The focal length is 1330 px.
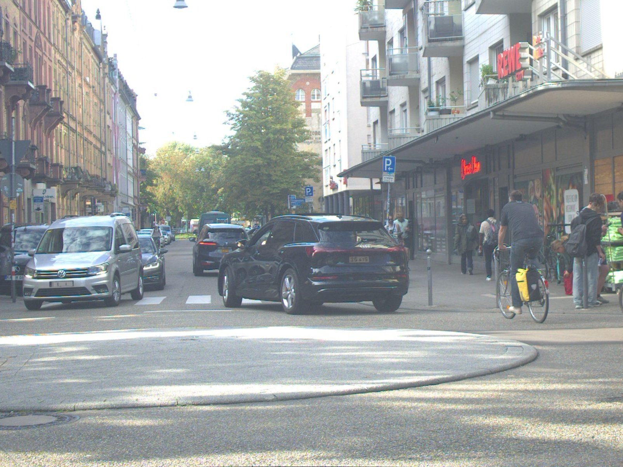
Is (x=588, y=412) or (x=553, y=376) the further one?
(x=553, y=376)

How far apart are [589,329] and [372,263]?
4.46m

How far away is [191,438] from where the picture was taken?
878 centimetres

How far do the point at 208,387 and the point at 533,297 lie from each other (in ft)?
27.2

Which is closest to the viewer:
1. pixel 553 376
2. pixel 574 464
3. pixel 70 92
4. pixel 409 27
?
pixel 574 464

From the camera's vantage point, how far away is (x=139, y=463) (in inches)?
319

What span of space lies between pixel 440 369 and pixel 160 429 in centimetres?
345

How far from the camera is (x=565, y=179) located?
29.9 m

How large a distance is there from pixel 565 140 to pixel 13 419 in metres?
21.5

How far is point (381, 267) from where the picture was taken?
819 inches

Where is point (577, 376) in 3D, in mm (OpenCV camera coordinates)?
(2350, 1256, 11829)

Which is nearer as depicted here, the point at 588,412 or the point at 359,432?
the point at 359,432

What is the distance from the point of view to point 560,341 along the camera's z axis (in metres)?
15.1

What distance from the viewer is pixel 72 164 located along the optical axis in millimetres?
72018

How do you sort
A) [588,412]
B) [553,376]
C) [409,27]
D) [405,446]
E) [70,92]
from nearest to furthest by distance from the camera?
1. [405,446]
2. [588,412]
3. [553,376]
4. [409,27]
5. [70,92]

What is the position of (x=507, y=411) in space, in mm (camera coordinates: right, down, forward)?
(1425, 1288, 9719)

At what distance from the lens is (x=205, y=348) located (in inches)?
537

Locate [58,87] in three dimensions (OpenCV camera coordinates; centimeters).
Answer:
(-1252, -718, 6578)

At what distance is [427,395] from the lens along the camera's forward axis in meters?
10.5

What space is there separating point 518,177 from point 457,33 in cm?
550

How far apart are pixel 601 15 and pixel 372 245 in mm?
8038

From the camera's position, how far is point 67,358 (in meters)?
13.2

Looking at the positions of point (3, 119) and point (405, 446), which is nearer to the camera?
point (405, 446)
